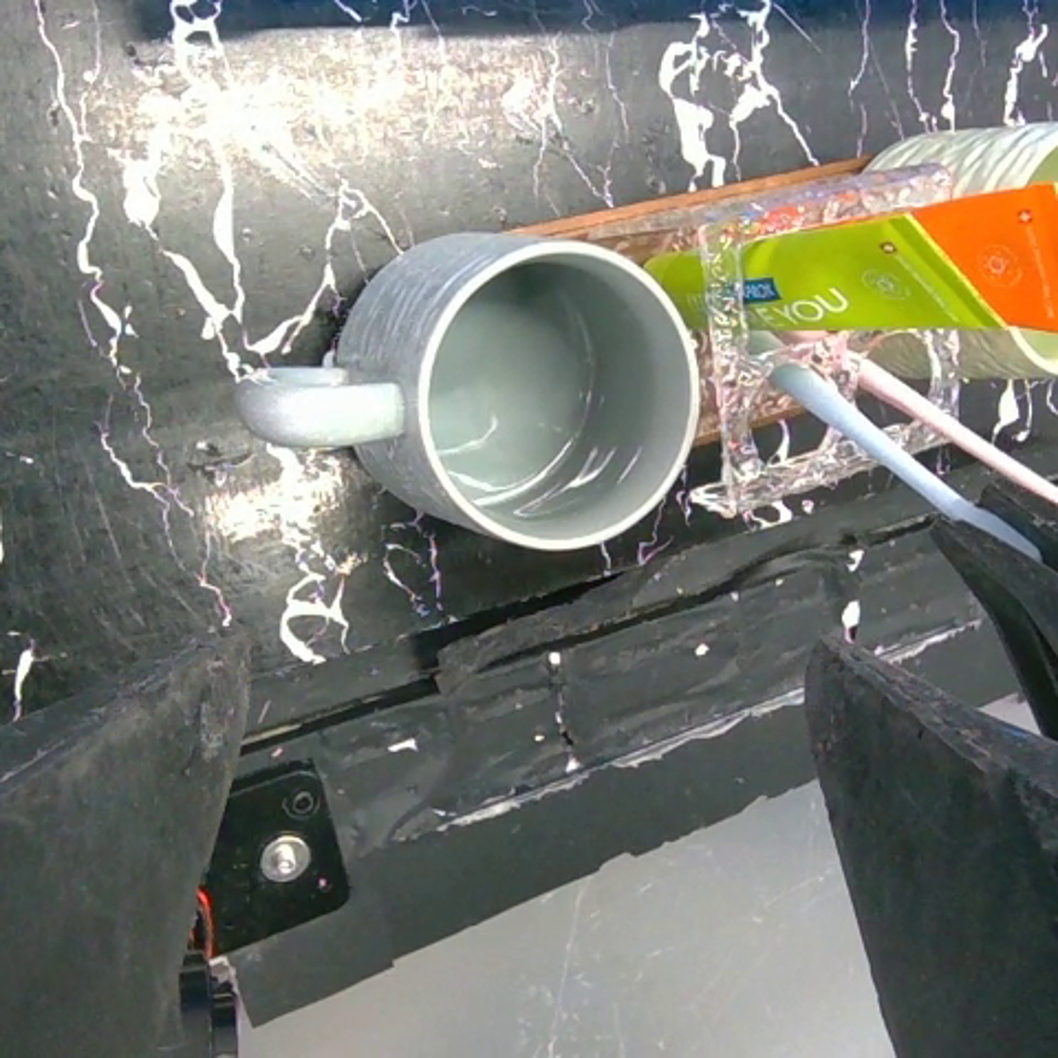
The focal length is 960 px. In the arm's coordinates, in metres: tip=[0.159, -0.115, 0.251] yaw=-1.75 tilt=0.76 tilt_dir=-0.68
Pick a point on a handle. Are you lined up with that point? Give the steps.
Handle: pixel (305, 406)
Spot straight below the gripper: (272, 456)
Offset right in the picture: about -0.006 m (measured parallel to the ground, though from here the point appears right of the landing spot)
Offset up in the picture: about 0.027 m
Picture right, in the arm's axes = (cos(yaw), sin(yaw)) = (cos(-1.75), sin(-1.75)) = (-0.178, -0.984)
Picture up, in the arm's axes = (-sin(yaw), cos(yaw)) = (0.984, -0.178)
Move = offset right * picture right + offset up * picture up = -0.006 * (-0.178, -0.984) + 0.027 * (0.984, -0.178) = (0.028, 0.001) m
Goal = tip + move = (0.159, -0.115) + (0.028, 0.001) = (0.187, -0.114) m
Length of the move = sqrt(0.028^2 + 0.001^2) = 0.028 m
Lined up (within 0.02 m)? 0.028 >= 0.02, so no
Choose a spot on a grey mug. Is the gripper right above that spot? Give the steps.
Grey mug: pixel (505, 391)
Spot straight below the gripper: (272, 456)
Offset right in the picture: about 0.090 m
Offset up in the picture: about 0.022 m
Picture right, in the arm's axes = (cos(yaw), sin(yaw)) = (cos(-1.75), sin(-1.75)) = (-0.178, -0.984)
Picture up, in the arm's axes = (-sin(yaw), cos(yaw)) = (0.984, -0.178)
Move = offset right * picture right + offset up * picture up = 0.090 * (-0.178, -0.984) + 0.022 * (0.984, -0.178) = (0.006, -0.092) m
Goal = tip + move = (0.159, -0.115) + (0.006, -0.092) = (0.165, -0.207) m
Length of the move = sqrt(0.006^2 + (-0.092)^2) = 0.092 m
Lined up (within 0.02 m)? 0.092 >= 0.02, so no
